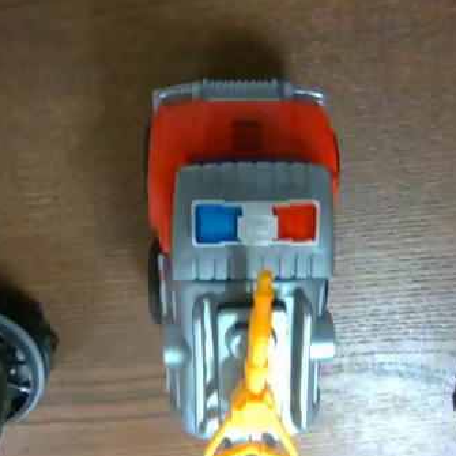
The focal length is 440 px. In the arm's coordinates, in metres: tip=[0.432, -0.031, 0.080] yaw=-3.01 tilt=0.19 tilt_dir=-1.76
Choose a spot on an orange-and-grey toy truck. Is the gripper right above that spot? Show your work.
Orange-and-grey toy truck: at (241, 140)
Going straight down, the gripper lands at: (216, 338)
Error right in the image ≈ 0.008 m
Error up in the image ≈ 0.048 m
Image right, in the arm's axes = (cos(yaw), sin(yaw)) = (cos(-3.01), sin(-3.01)) = (-0.991, -0.131)
Image up, in the arm's axes = (-sin(yaw), cos(yaw)) = (0.131, -0.991)
Move = error right · image right + error up · image up = 0.008 · (-0.991, -0.131) + 0.048 · (0.131, -0.991) = (-0.002, -0.049) m
New position = tip + move = (0.432, -0.031) + (-0.002, -0.049) = (0.430, -0.080) m
Distance to move = √((-0.002)² + (-0.049)²) = 0.049 m
Lined up (within 0.02 m)? 0.049 ≥ 0.02, so no
